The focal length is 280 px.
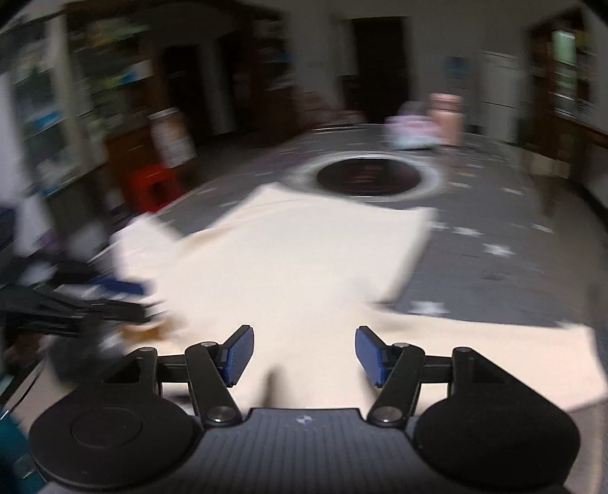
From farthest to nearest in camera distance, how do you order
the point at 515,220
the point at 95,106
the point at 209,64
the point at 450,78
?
the point at 209,64 → the point at 450,78 → the point at 95,106 → the point at 515,220

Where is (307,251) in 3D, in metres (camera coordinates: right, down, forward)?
(0.004, -0.013, 0.321)

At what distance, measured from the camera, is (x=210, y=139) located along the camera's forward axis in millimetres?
4505

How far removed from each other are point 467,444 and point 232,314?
0.227 metres

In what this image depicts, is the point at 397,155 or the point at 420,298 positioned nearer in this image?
the point at 420,298

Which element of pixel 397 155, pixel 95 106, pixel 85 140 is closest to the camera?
pixel 397 155

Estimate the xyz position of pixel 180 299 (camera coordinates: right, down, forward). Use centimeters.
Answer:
(-12.6, 3.7, 26.9)

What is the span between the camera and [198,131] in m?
4.259

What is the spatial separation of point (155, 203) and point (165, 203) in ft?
0.277

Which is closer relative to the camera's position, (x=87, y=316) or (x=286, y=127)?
(x=87, y=316)

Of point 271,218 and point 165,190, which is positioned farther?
point 165,190

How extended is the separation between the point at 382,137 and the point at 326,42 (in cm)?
374.4

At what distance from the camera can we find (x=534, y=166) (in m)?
2.376

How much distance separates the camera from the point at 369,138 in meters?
0.776

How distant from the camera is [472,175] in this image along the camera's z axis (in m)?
0.486

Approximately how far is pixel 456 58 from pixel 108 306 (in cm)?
502.0

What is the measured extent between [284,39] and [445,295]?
450.1 cm

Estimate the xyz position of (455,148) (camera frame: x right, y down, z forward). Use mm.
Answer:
(418, -317, 650)

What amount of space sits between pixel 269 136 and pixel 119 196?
246.0 centimetres

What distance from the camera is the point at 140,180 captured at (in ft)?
5.607

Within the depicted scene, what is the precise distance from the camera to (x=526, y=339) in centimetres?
17.4

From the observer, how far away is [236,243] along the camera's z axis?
351 millimetres

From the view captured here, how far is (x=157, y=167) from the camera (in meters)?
1.864
